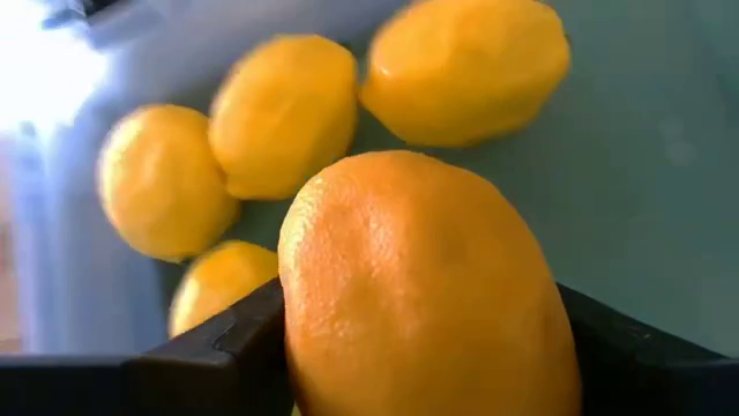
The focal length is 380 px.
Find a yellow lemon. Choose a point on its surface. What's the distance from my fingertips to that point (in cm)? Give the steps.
Where the fingertips would meet: pixel (407, 277), depth: about 11.0 cm
Yellow lemon: pixel (283, 111), depth: about 13.5 cm
Ahead = object depth - fingertip depth = 13.5 - 11.0 = 2.5 cm
Right of the fingertips: about -4.2 cm
Down from the fingertips: about -5.5 cm
Straight-line distance = sqrt(ahead^2 + right^2 + down^2) = sqrt(2.5^2 + (-4.2)^2 + (-5.5)^2) = 7.4 cm
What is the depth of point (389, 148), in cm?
16.7
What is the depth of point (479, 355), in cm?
6.0
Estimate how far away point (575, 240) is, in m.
0.14
